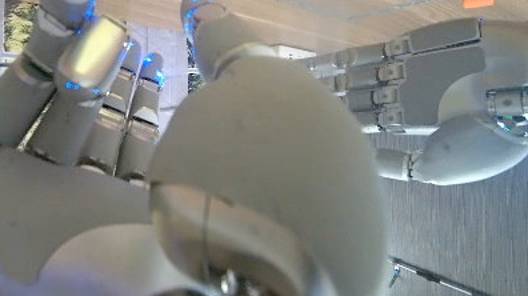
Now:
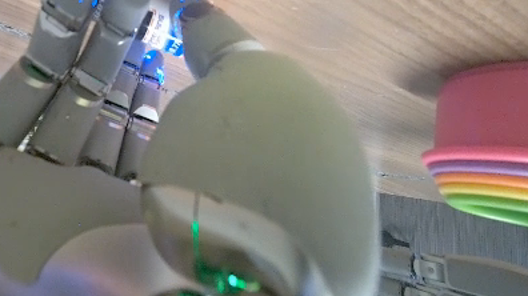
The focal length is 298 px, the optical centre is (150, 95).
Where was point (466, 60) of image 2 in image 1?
out of view
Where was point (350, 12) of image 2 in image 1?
out of view
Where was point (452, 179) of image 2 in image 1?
out of view
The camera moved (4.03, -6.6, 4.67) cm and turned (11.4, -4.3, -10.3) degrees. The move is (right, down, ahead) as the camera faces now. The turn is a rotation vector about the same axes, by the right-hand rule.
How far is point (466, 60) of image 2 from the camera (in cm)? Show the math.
Match in image 1: out of view, so can't triangulate
Depth by eye: about 14.5 cm
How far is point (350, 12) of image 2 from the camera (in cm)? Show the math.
Match in image 1: out of view, so can't triangulate
Depth by eye: about 13.4 cm
